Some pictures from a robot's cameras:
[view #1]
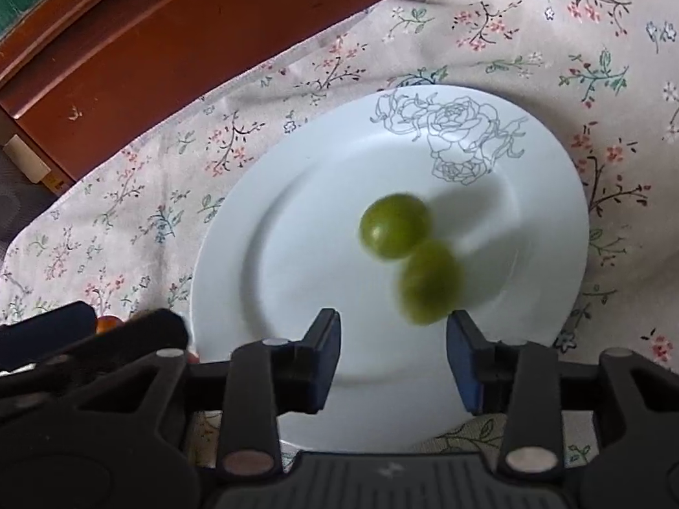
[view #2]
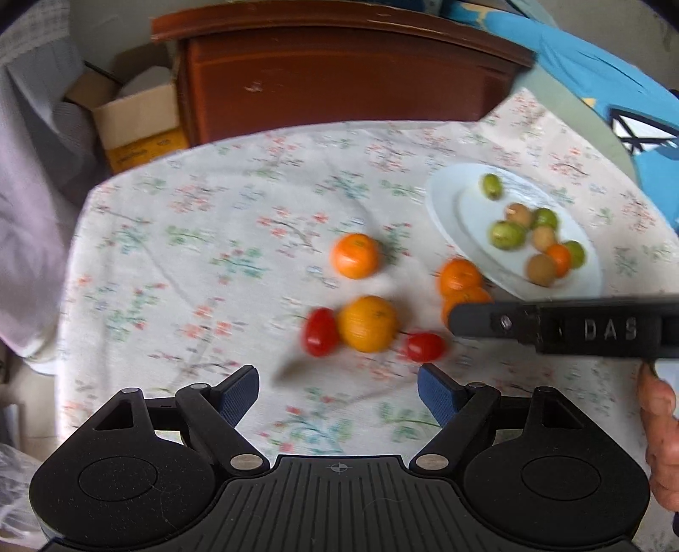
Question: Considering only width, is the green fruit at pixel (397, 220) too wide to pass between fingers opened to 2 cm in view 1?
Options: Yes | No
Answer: Yes

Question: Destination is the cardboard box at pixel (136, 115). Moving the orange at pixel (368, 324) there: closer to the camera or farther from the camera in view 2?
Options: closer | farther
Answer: farther

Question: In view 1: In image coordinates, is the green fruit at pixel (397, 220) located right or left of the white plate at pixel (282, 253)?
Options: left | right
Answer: right

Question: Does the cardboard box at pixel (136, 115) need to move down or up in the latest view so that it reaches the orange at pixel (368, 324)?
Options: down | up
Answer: down

